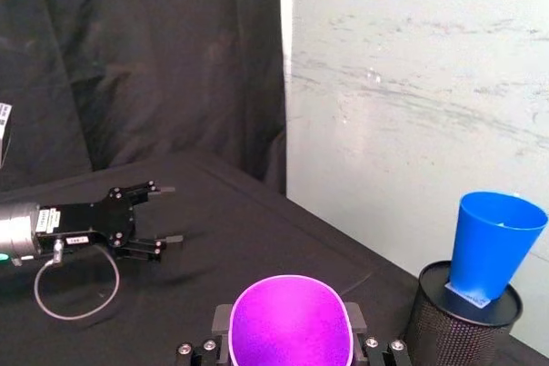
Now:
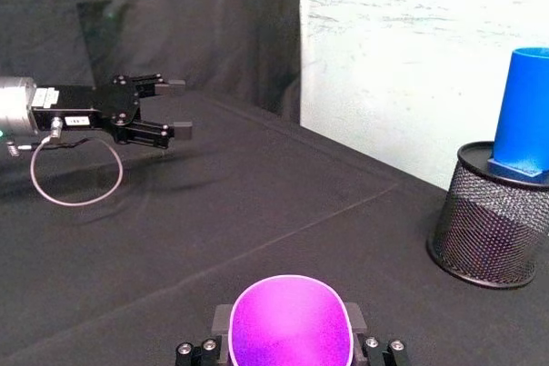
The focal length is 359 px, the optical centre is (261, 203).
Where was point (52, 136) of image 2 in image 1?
[54, 261]
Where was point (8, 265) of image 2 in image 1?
out of view
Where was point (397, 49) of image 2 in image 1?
[374, 116]
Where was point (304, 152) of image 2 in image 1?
[288, 231]
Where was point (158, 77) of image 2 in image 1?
[151, 185]
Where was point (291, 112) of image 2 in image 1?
[277, 162]
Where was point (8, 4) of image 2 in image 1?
[7, 89]
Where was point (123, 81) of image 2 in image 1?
[118, 194]
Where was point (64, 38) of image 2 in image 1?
[59, 114]
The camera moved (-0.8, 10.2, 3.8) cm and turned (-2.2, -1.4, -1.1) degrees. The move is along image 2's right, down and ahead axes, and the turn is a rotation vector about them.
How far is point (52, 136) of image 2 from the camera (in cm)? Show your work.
Same point in image 1: (54, 261)
Lens distortion: small
With the camera's turn undone = (54, 261) rotated by (2.2, 1.4, 1.1) degrees = (66, 242)
Disparity in y = 242 - 136 = 106 px
Pixels from centre = 242 - 203 = 39 px
Depth = (focal length * move down - pixels from centre * move ahead) / disparity = (359 * 10.2 - 39 * 3.8) / 106 = (3661.8 - 148.2) / 106 = 3513.6 / 106 = 33.1 cm
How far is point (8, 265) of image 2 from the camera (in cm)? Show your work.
Same point in image 1: out of view, so can't triangulate
Estimated depth: about 32.2 cm
